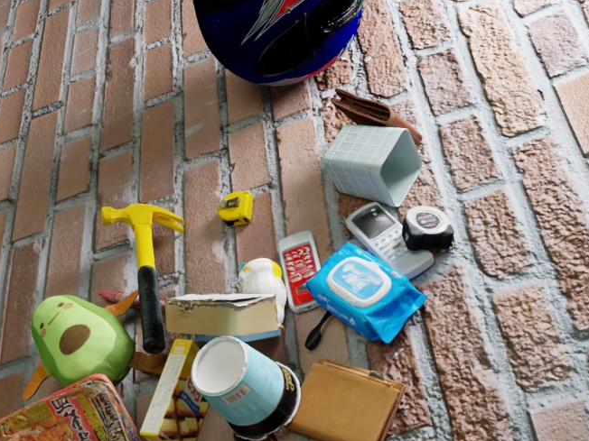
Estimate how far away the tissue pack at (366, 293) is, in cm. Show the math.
Endpoints: (325, 260), (404, 325)
Actual span ≈ 13.7 cm
Span in the image = √((404 − 325)² + (325 − 260)²) = 102 px
Focal length ≈ 830 px
Depth = focal length × actual span / span in the image = 830 × 13.7 / 102 = 111.5 cm
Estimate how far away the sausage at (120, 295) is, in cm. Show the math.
Endpoints: (98, 294), (164, 305)
Actual span ≈ 10.4 cm
Span in the image = √((164 − 98)² + (305 − 294)²) = 67 px
Depth = focal length × actual span / span in the image = 830 × 10.4 / 67 = 128.8 cm
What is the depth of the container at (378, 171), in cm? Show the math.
Endpoints: (322, 164), (421, 164)
Actual span ≈ 14.7 cm
Span in the image = 421 − 322 = 99 px
Depth = focal length × actual span / span in the image = 830 × 14.7 / 99 = 123.2 cm
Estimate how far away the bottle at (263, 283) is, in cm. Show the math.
Endpoints: (242, 264), (281, 327)
Actual span ≈ 10.5 cm
Span in the image = √((281 − 242)² + (327 − 264)²) = 74 px
Depth = focal length × actual span / span in the image = 830 × 10.5 / 74 = 117.8 cm
